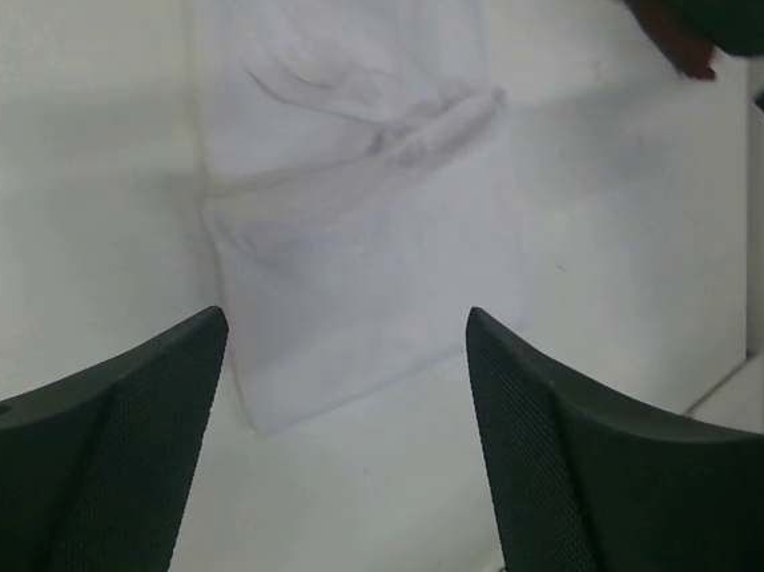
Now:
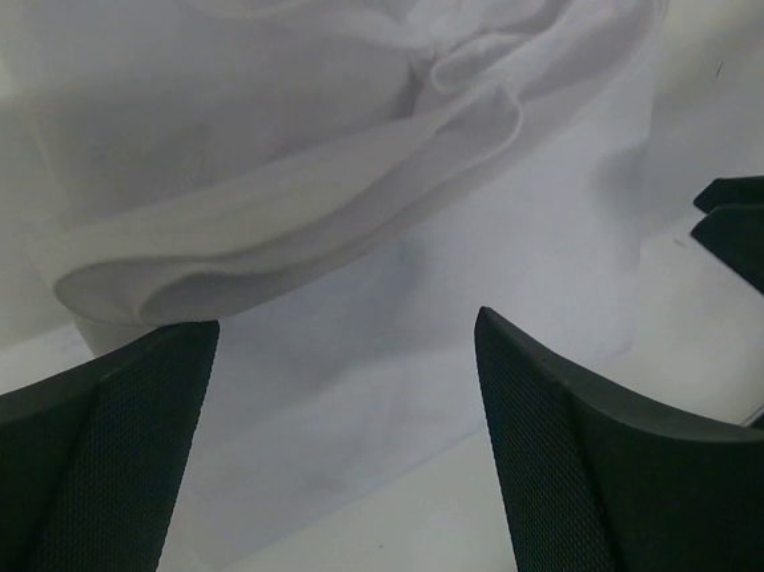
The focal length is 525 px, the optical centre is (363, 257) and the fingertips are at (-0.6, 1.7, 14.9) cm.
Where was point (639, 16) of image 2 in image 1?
[491, 113]
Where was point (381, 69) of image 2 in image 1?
[362, 132]
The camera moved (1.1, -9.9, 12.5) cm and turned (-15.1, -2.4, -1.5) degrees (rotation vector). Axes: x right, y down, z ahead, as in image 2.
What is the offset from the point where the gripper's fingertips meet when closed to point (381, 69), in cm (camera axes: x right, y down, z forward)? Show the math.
Same point in image 1: (362, 132)
Lens distortion: small
Corrected for the turn = (362, 132) rotated by (15.1, 2.4, 1.5) degrees = (391, -28)
Parallax in y = -28 - 69 = -97 px
Pixels from centre = -28 - 257 = -285 px
Depth = (focal length × move down - pixels from centre × move ahead) / parallax = (525 × (-9.9) - (-285) × 12.5) / (-97) = (-5197.5 - (-3562.5)) / (-97) = -1635 / (-97) = 16.9 cm
Right of the camera = (x - centre x) × depth / focal length = (381 - 363) × 16.9 / 525 = 0.6 cm
Down from the camera = (y - centre y) × depth / focal length = (69 - 257) × 16.9 / 525 = -6.1 cm
Offset = (right, down, depth) - fingertips = (0.6, -6.1, 16.9) - (-0.6, 1.7, 14.9) = (1.2, -7.8, 2.0) cm
Is that point where the fingertips would close? no
